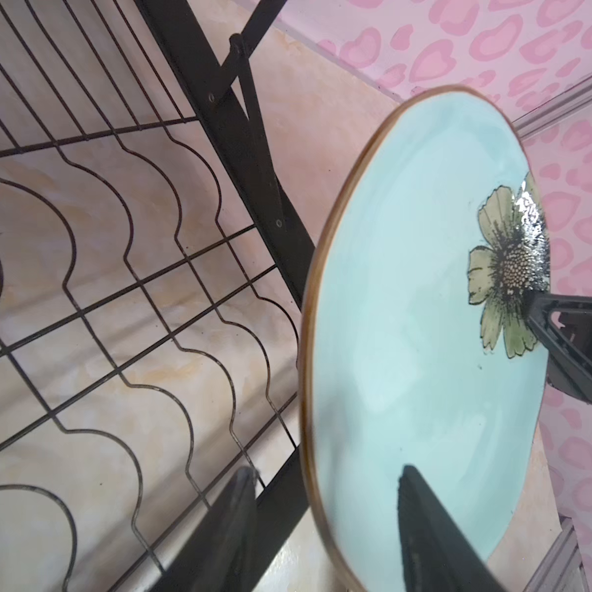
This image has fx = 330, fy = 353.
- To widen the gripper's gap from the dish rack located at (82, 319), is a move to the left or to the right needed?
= right
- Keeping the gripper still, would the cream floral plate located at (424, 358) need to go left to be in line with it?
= Yes
